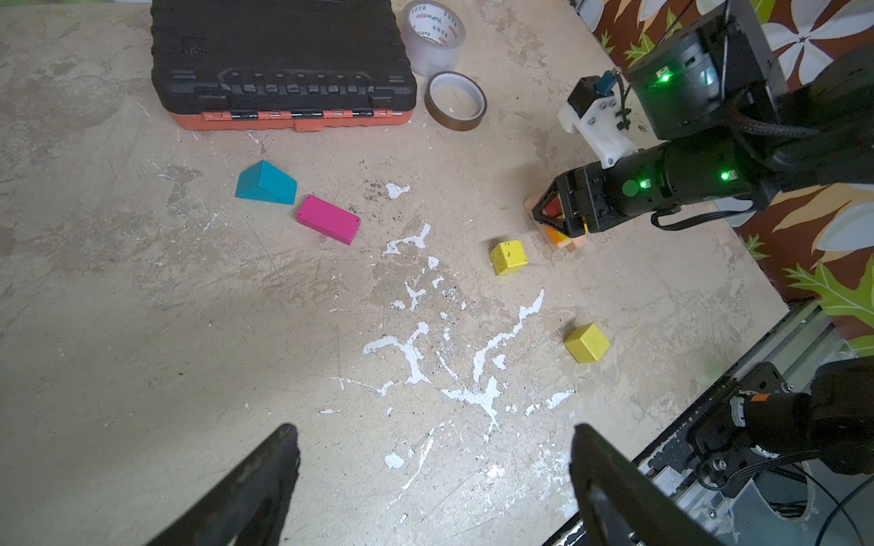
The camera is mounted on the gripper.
left or right from the jaws to the pink block: left
L/R of the cube at (x=587, y=344) w.r.t. gripper: right
the pink block forward distance from tips along the gripper's axis: 256 millimetres
the cube at (x=587, y=344) depth (from camera): 345 millimetres
